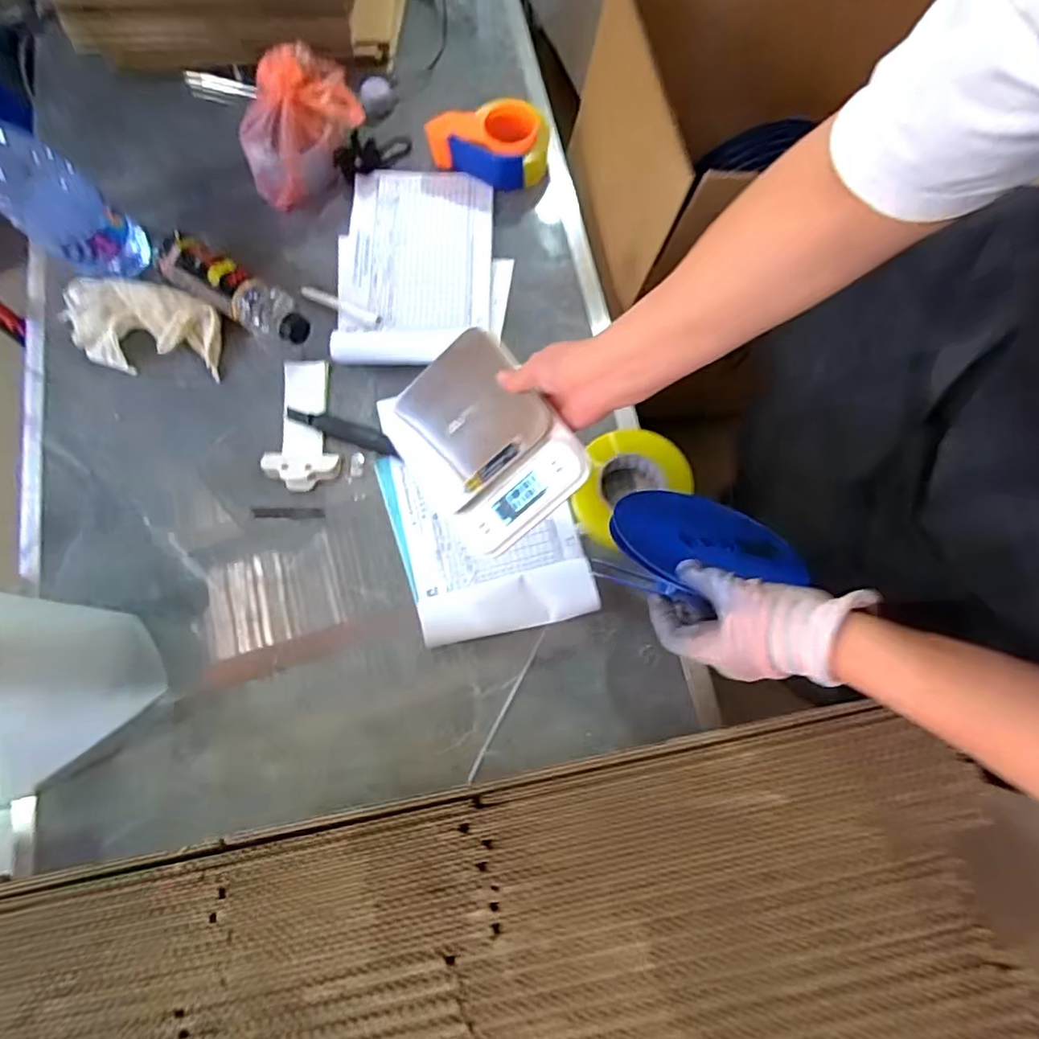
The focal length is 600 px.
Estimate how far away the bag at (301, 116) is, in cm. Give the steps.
Edge pixels: (338, 64), (261, 197)
True size parallel to the image plane ≈ 21.1 cm
Size in the image = sqrt((338 - 261)^2 + (197 - 64)^2) = 154 px
Depth = focal length * true size / size in the image = 600 * 21.1 / 154 = 82.2 cm
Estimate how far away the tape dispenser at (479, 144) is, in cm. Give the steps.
Edge pixels: (426, 139), (549, 139)
True size parallel to the image plane ≈ 17.7 cm
Size in the image = 549 - 426 = 123 px
Depth = focal length * true size / size in the image = 600 * 17.7 / 123 = 86.3 cm
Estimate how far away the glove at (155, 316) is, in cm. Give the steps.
Edge pixels: (62, 317), (222, 329)
True size parallel to the image plane ≈ 21.9 cm
Size in the image = sqrt((222 - 62)^2 + (329 - 317)^2) = 160 px
Depth = focal length * true size / size in the image = 600 * 21.9 / 160 = 82.1 cm
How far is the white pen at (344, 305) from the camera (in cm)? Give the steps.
Edge pixels: (301, 288), (378, 323)
True size parallel to the image plane ≈ 11.6 cm
Size in the image = sqrt((378 - 301)^2 + (323 - 288)^2) = 85 px
Depth = focal length * true size / size in the image = 600 * 11.6 / 85 = 81.9 cm
